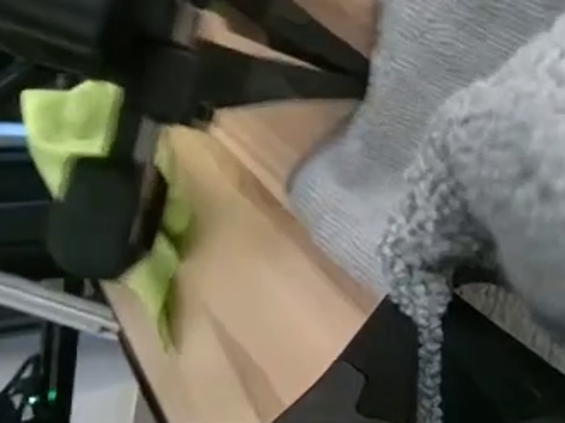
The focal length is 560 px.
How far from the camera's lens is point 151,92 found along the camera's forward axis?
18.2 centimetres

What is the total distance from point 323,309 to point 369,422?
20.8 cm

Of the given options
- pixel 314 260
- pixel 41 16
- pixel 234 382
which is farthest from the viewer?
pixel 234 382

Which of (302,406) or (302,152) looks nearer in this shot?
(302,406)

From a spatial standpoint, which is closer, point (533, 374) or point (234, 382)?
point (533, 374)

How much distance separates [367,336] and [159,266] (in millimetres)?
332

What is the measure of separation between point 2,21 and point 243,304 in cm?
19.8

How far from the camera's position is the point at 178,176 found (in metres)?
0.40

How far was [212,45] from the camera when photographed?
194 millimetres

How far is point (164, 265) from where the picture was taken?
0.40 m

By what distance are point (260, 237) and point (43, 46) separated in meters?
0.16

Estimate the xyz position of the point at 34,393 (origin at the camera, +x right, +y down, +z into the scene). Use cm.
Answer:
(-29.0, 21.7, 70.5)

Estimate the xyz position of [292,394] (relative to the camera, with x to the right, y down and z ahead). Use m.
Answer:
(0.006, 0.096, 0.288)

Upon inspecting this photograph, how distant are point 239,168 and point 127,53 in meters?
0.15

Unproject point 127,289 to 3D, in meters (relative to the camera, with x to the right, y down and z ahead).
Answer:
(-0.130, 0.067, 0.498)

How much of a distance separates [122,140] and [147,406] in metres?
0.35

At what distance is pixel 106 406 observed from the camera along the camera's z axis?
9.878ft

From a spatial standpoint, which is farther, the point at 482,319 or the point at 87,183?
the point at 87,183

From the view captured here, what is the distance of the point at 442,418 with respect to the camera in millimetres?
83

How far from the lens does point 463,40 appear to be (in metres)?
0.18

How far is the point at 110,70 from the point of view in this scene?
0.590 feet

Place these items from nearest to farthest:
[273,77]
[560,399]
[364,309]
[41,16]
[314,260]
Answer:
1. [560,399]
2. [41,16]
3. [273,77]
4. [364,309]
5. [314,260]

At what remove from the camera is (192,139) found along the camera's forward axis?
380mm
